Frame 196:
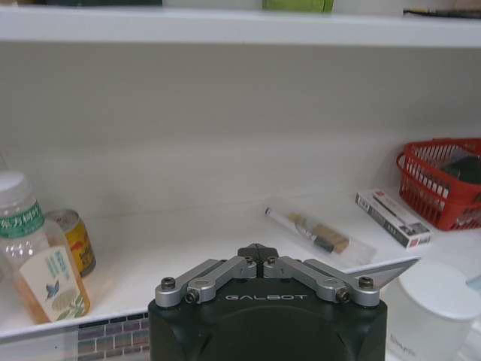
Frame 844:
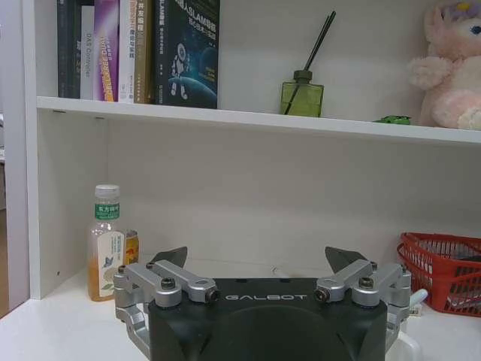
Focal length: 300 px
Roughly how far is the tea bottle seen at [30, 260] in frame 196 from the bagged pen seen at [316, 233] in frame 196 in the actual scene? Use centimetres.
40.1
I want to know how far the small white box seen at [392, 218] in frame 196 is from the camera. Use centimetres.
54.4
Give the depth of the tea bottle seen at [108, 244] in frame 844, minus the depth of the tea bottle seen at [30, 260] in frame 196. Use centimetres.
21.1
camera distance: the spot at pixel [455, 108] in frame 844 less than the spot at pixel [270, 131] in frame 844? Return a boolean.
true
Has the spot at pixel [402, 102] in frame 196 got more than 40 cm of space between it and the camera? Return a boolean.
true
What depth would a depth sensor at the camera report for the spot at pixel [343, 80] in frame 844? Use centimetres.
66.9
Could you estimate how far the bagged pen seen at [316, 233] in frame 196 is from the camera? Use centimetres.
50.7
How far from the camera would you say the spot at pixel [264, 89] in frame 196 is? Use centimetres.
48.6
